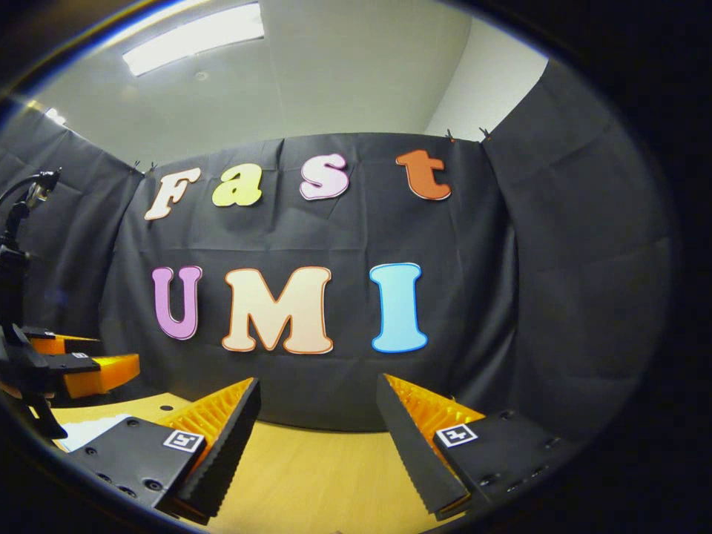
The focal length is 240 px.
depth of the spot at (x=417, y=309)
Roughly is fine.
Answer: 69 centimeters
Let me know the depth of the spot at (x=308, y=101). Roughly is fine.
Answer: 166 centimeters
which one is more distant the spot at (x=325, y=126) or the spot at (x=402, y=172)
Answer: The spot at (x=325, y=126)
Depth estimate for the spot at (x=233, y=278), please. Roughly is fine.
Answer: 66 centimeters
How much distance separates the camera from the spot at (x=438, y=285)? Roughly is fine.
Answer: 71 centimeters
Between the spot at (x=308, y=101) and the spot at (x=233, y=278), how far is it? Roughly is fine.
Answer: 204 centimeters
